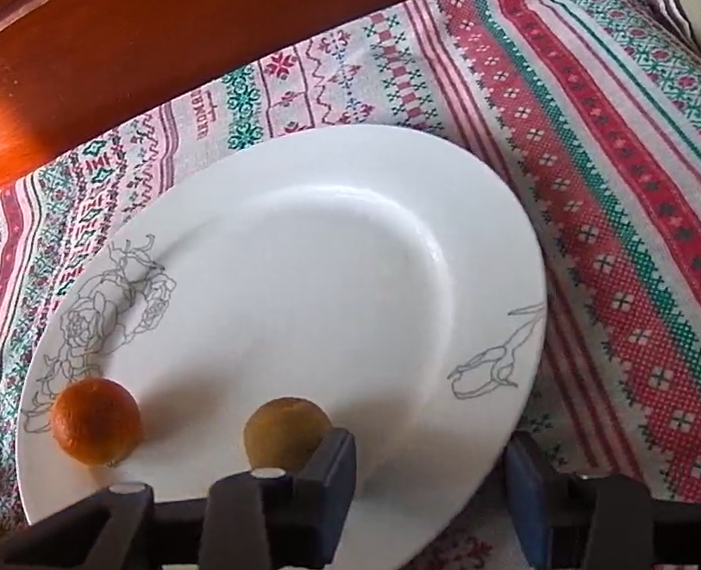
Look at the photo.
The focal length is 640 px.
**Question:** Give the depth of the surface at column 387, row 566 relative to the camera. Measure in cm. Format: JSON
**Answer:** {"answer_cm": 14.5}

**Question:** What is the distance between the camera and the surface at column 145, row 421? Measure in cm. Format: JSON
**Answer:** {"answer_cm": 21.7}

**Question:** Tell me the distance from the viewpoint to the surface at column 526, row 135. Measure in cm. Format: JSON
**Answer:** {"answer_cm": 24.0}

**Question:** Can you estimate how far the surface at column 145, row 421 is from the surface at column 100, row 330? Measure in cm. Format: JSON
**Answer:** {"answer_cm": 5.7}

**Question:** Measured from the camera, is the surface at column 299, row 392 farther than the surface at column 322, row 217? Format: JSON
**Answer:** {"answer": false}

**Question:** What's the distance to the surface at column 429, row 237 from the camera position? Measure in cm. Format: JSON
**Answer:** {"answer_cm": 21.5}

**Question:** Can you estimate how far the surface at column 429, row 237 is from the surface at column 387, row 566? Measure in cm. Format: JSON
**Answer:** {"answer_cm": 11.1}

**Question:** Tell me the distance between the camera and the surface at column 100, row 330. Measure in cm. Format: JSON
**Answer:** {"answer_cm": 25.4}

